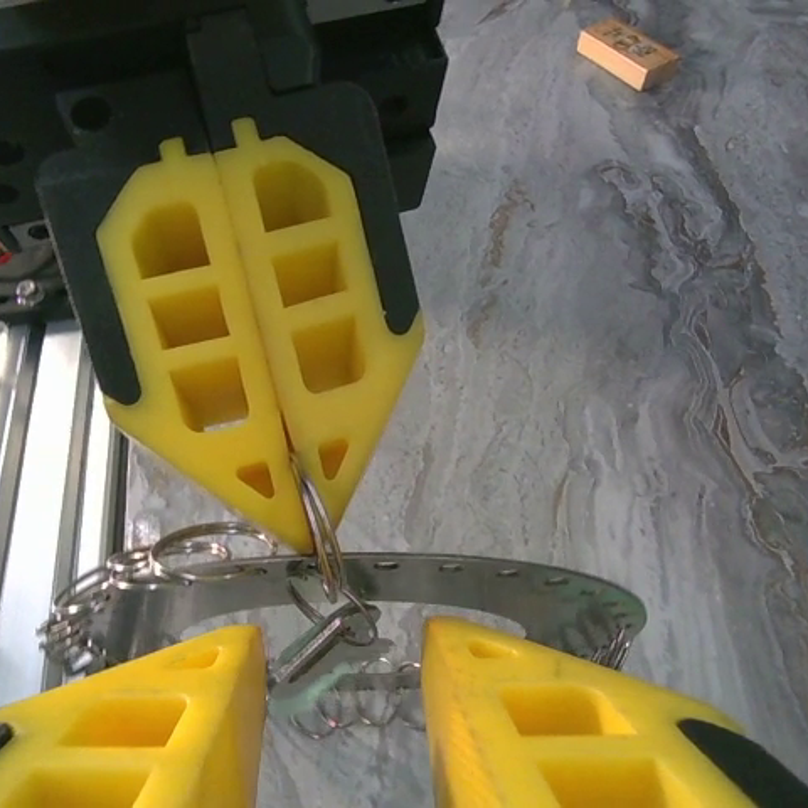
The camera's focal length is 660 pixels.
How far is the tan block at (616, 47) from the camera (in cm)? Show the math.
Actual size ≈ 6.3 cm
Edge pixels: (586, 28), (666, 78)
Size in pixels = √((666 - 586)² + (78 - 28)²) = 94 px
Distance = focal length · actual size / size in pixels = 660 · 6.3 / 94 = 44.2 cm
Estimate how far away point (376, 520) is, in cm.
27.1
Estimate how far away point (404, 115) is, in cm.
14.0
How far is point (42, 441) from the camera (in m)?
0.302
